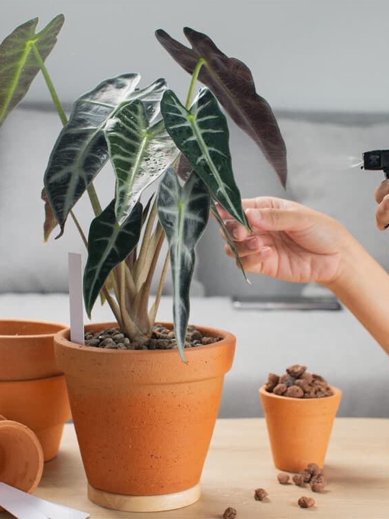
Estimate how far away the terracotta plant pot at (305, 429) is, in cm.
68.8
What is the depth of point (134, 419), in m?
0.596
